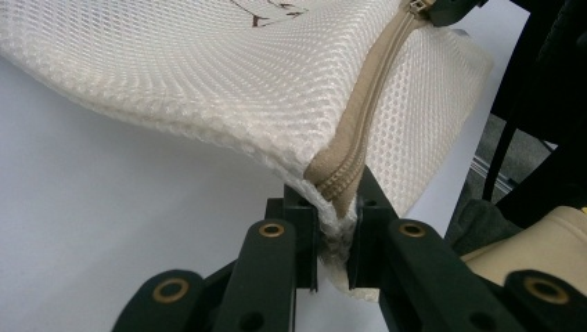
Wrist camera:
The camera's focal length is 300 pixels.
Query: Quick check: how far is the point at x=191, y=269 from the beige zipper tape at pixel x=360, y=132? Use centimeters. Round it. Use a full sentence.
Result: Measured in 3D, the distance from the point at x=191, y=269 to the beige zipper tape at pixel x=360, y=132 is 8 centimeters.
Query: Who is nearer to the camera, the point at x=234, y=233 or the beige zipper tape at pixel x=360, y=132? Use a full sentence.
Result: In the comparison between the point at x=234, y=233 and the beige zipper tape at pixel x=360, y=132, the closer to the camera is the beige zipper tape at pixel x=360, y=132.
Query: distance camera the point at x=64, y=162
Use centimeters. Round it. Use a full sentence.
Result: From where the picture was taken, the point at x=64, y=162 is about 12 centimeters away.
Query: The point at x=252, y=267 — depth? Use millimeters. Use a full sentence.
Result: From the viewpoint of this photo, the point at x=252, y=267 is 58 millimeters away.
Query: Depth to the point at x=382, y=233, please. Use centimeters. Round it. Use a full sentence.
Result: The point at x=382, y=233 has a depth from the camera of 7 centimeters.
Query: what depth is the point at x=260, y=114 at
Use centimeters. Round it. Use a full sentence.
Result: Along the camera's viewing axis, the point at x=260, y=114 is 8 centimeters out.
